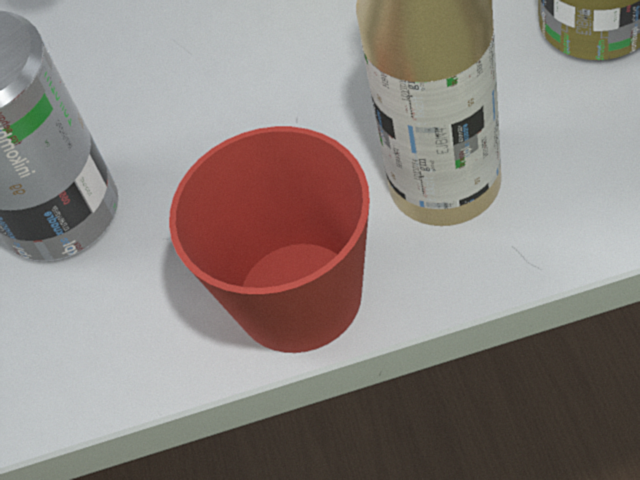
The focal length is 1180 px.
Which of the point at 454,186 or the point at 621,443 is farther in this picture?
the point at 621,443

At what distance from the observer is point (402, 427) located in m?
1.244

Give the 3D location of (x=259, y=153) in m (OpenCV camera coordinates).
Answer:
(-0.028, -0.040, 0.544)

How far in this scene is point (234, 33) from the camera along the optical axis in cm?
68.1

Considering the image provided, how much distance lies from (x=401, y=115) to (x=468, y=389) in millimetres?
776

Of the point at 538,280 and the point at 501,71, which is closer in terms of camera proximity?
the point at 538,280

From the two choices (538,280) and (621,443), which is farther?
(621,443)

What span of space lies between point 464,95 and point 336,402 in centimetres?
80.2

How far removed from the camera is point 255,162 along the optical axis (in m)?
0.547

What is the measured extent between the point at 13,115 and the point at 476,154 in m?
0.209

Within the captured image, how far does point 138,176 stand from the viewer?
633 mm

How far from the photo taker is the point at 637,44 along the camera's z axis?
61.7 centimetres

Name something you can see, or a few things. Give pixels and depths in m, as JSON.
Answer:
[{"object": "cup", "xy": [277, 233], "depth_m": 0.581}]

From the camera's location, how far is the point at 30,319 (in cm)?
59.3

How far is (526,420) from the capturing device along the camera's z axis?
1.227m

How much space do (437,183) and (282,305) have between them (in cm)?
10.5

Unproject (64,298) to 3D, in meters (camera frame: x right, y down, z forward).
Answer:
(-0.129, 0.030, 0.597)

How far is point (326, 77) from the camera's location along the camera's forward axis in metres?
0.651
